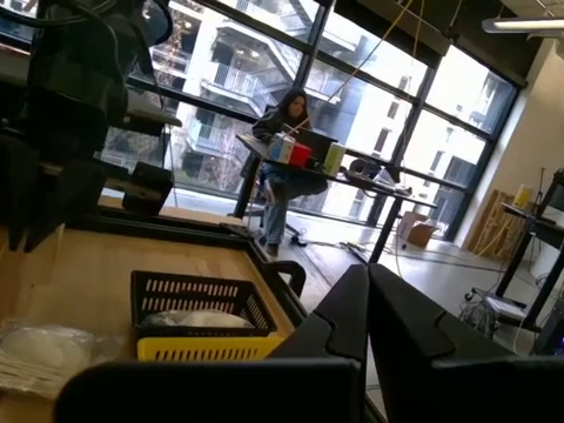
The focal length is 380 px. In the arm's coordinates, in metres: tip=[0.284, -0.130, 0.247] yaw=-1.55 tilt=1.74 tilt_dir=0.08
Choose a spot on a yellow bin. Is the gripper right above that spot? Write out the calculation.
Yellow bin: pixel (156, 348)
Where the gripper would land: below the image
Gap right in the image ≈ -0.114 m
Gap up in the image ≈ 0.214 m
Image right, in the arm's axes = (cos(yaw), sin(yaw)) = (cos(-1.55), sin(-1.55)) = (0.021, -1.000)
Image up, in the arm's axes = (-sin(yaw), cos(yaw)) = (1.000, 0.021)
Move = gap right * image right + gap up * image up = -0.114 * (0.021, -1.000) + 0.214 * (1.000, 0.021) = (0.212, 0.118) m
Goal = tip + move = (0.284, -0.130) + (0.212, 0.118) = (0.496, -0.012) m
Distance to move = sqrt(0.212^2 + 0.118^2) = 0.243 m
Lined up (within 0.02 m)? 0.243 >= 0.02, so no
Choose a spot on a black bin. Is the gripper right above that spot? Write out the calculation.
Black bin: pixel (165, 291)
Where the gripper would land: below the image
Gap right in the image ≈ -0.159 m
Gap up in the image ≈ 0.341 m
Image right, in the arm's axes = (cos(yaw), sin(yaw)) = (cos(-1.55), sin(-1.55)) = (0.021, -1.000)
Image up, in the arm's axes = (-sin(yaw), cos(yaw)) = (1.000, 0.021)
Move = gap right * image right + gap up * image up = -0.159 * (0.021, -1.000) + 0.341 * (1.000, 0.021) = (0.338, 0.166) m
Goal = tip + move = (0.284, -0.130) + (0.338, 0.166) = (0.622, 0.036) m
Distance to move = sqrt(0.338^2 + 0.166^2) = 0.377 m
Lined up (within 0.02 m)? 0.377 >= 0.02, so no
